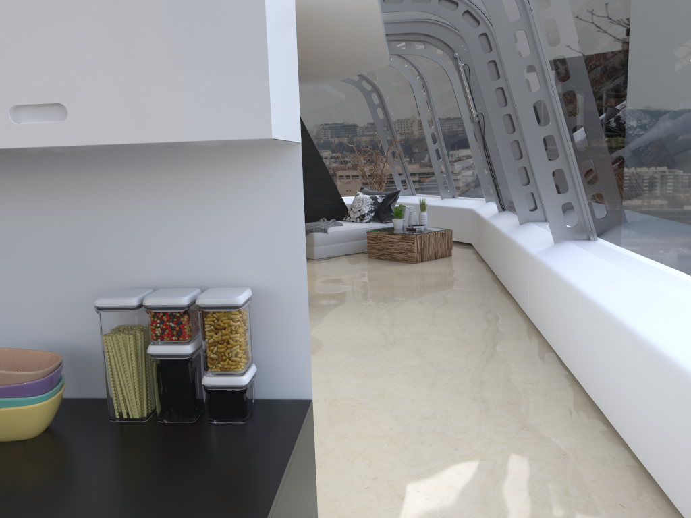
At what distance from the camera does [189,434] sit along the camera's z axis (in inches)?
54.8

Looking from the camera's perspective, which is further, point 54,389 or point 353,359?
point 353,359

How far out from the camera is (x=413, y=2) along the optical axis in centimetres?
647

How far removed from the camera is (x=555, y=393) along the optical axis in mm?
3722

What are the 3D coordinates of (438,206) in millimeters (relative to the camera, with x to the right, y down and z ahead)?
(1641, -937, 10583)

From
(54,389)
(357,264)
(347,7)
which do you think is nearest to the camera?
(54,389)

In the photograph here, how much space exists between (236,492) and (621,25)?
125 inches

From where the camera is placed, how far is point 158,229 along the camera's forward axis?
155cm

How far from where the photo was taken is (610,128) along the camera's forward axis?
3.86 metres

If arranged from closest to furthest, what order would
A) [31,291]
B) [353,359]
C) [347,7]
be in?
[31,291] < [353,359] < [347,7]

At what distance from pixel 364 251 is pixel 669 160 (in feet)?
21.3

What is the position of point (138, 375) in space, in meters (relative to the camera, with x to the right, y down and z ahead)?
(-0.50, 0.28, 1.45)

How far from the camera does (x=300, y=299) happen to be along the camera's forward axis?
1.55 metres

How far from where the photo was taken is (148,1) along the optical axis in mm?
1122

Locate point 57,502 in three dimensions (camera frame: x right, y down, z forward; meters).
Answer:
(-0.54, 0.46, 1.13)

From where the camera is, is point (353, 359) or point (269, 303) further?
point (353, 359)

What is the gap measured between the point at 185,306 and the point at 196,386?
0.69 ft

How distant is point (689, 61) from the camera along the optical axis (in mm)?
2627

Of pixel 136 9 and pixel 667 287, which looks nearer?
pixel 136 9

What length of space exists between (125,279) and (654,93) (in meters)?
2.78

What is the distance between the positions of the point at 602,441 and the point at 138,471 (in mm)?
2598

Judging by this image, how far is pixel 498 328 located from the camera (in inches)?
204

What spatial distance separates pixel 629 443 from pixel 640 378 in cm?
38
